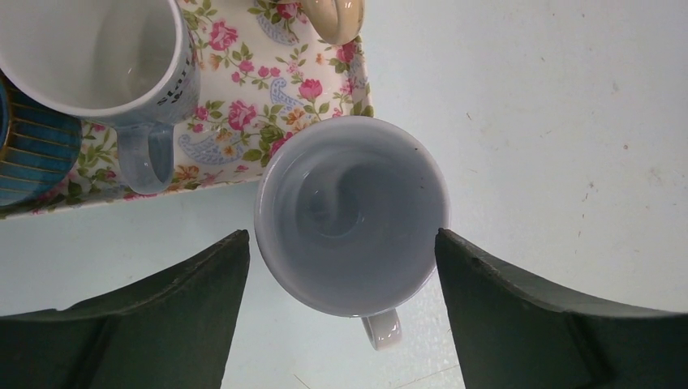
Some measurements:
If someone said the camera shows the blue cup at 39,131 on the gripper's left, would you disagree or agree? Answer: agree
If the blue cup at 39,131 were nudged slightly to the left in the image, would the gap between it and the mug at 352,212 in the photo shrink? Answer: no
